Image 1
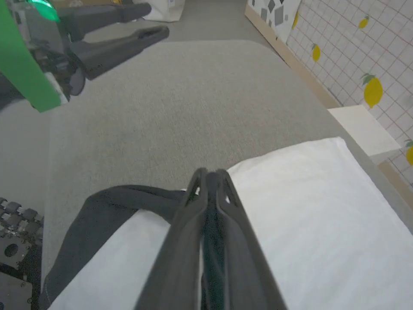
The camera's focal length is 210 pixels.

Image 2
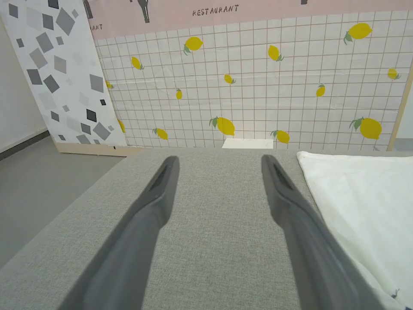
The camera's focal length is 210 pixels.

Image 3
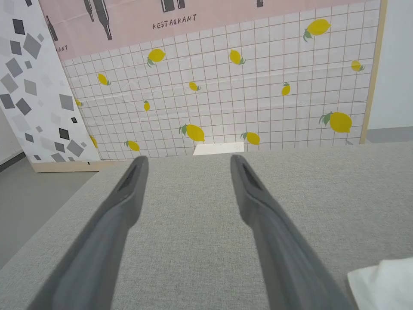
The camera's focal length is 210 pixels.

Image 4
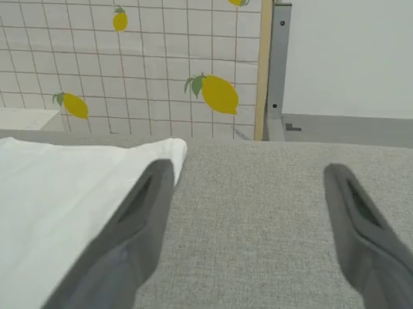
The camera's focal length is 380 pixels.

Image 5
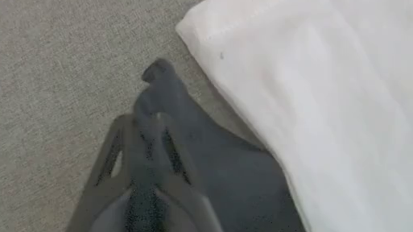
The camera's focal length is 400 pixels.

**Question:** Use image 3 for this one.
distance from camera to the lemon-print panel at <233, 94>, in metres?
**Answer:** 0.897 metres

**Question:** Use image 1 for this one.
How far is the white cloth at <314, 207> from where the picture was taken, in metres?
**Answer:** 0.278 metres

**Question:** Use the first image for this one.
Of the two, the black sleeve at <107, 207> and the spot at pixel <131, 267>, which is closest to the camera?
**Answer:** The spot at pixel <131, 267>

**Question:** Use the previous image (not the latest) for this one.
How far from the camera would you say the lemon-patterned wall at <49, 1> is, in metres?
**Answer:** 0.787 metres

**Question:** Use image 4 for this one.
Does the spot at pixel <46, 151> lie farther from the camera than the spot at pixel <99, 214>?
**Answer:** Yes

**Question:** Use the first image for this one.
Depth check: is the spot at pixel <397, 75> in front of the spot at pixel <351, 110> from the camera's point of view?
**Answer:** Yes

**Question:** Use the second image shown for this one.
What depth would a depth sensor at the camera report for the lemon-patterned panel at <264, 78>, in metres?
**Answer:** 0.837 metres

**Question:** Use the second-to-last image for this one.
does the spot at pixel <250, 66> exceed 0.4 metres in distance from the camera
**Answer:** Yes

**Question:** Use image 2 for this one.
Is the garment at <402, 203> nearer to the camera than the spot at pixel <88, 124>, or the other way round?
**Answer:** The garment at <402, 203>

